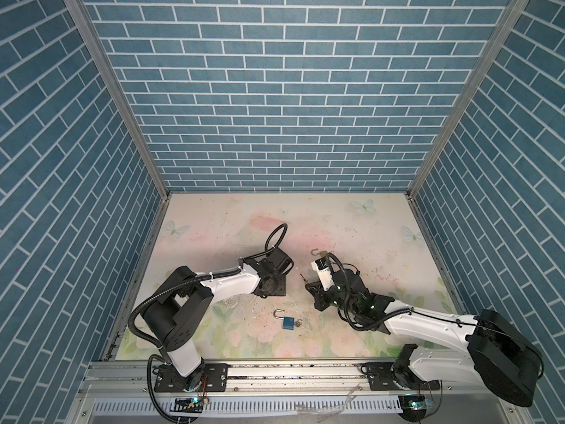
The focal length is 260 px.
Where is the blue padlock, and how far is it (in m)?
(288, 323), 0.848 m
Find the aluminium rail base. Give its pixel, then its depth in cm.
(105, 391), 73.4 cm
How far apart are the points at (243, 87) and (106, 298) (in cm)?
83.6
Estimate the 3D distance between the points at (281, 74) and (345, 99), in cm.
24.6
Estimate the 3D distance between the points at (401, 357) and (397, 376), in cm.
4.6
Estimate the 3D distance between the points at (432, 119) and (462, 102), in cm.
10.3
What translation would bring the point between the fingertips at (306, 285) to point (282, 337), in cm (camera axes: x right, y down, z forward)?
-7.9, 15.9, -1.8
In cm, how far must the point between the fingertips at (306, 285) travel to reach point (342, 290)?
20.2
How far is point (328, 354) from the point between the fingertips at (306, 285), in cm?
21.5
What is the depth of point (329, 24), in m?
0.751
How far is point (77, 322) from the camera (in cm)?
72.4
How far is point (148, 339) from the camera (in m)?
0.496
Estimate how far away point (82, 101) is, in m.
0.753
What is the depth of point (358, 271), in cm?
72.3
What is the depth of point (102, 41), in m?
0.788
